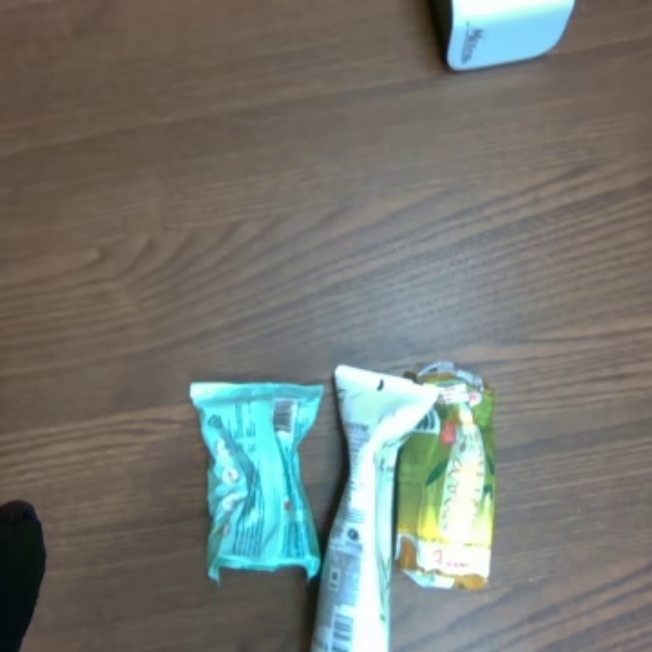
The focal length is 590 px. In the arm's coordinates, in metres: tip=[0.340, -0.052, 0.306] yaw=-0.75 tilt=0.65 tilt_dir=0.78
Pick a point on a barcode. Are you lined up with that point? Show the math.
Barcode: pixel (341, 625)
Where the gripper would land, going straight down: (324, 464)
Gap right in the picture ≈ 0.011 m
Gap up in the picture ≈ -0.090 m
Picture right, in the arm's axes = (cos(yaw), sin(yaw)) = (cos(-0.75), sin(-0.75)) = (0.732, -0.682)
Picture up, in the arm's axes = (-sin(yaw), cos(yaw)) = (0.682, 0.732)
Move = gap right × picture right + gap up × picture up = 0.011 × (0.732, -0.682) + (-0.090) × (0.682, 0.732) = (-0.053, -0.073) m
Goal = tip + move = (0.340, -0.052) + (-0.053, -0.073) = (0.287, -0.125) m
Distance to move = √((-0.053)² + (-0.073)²) = 0.090 m
Lined up (within 0.02 m)? 0.090 ≥ 0.02, so no
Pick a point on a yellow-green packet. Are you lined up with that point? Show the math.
Yellow-green packet: pixel (450, 450)
Where the gripper would land, going straight down: (324, 464)
Gap right in the picture ≈ 0.077 m
Gap up in the picture ≈ 0.011 m
Picture right, in the arm's axes = (cos(yaw), sin(yaw)) = (cos(-0.75), sin(-0.75)) = (0.732, -0.682)
Picture up, in the arm's axes = (-sin(yaw), cos(yaw)) = (0.682, 0.732)
Move = gap right × picture right + gap up × picture up = 0.077 × (0.732, -0.682) + 0.011 × (0.682, 0.732) = (0.064, -0.044) m
Goal = tip + move = (0.340, -0.052) + (0.064, -0.044) = (0.404, -0.096) m
Distance to move = √(0.064² + (-0.044)²) = 0.078 m
Lined up (within 0.02 m)? 0.078 ≥ 0.02, so no
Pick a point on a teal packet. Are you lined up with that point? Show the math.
Teal packet: pixel (256, 415)
Where the gripper would land, going straight down: (324, 464)
Gap right in the picture ≈ -0.045 m
Gap up in the picture ≈ 0.032 m
Picture right, in the arm's axes = (cos(yaw), sin(yaw)) = (cos(-0.75), sin(-0.75)) = (0.732, -0.682)
Picture up, in the arm's axes = (-sin(yaw), cos(yaw)) = (0.682, 0.732)
Move = gap right × picture right + gap up × picture up = -0.045 × (0.732, -0.682) + 0.032 × (0.682, 0.732) = (-0.011, 0.054) m
Goal = tip + move = (0.340, -0.052) + (-0.011, 0.054) = (0.329, 0.002) m
Distance to move = √((-0.011)² + 0.054²) = 0.055 m
Lined up (within 0.02 m)? 0.055 ≥ 0.02, so no
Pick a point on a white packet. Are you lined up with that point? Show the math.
White packet: pixel (384, 404)
Where the gripper would land, going straight down: (324, 464)
Gap right in the picture ≈ 0.036 m
Gap up in the picture ≈ 0.039 m
Picture right, in the arm's axes = (cos(yaw), sin(yaw)) = (cos(-0.75), sin(-0.75)) = (0.732, -0.682)
Picture up, in the arm's axes = (-sin(yaw), cos(yaw)) = (0.682, 0.732)
Move = gap right × picture right + gap up × picture up = 0.036 × (0.732, -0.682) + 0.039 × (0.682, 0.732) = (0.053, 0.004) m
Goal = tip + move = (0.340, -0.052) + (0.053, 0.004) = (0.393, -0.048) m
Distance to move = √(0.053² + 0.004²) = 0.053 m
Lined up (within 0.02 m)? 0.053 ≥ 0.02, so no
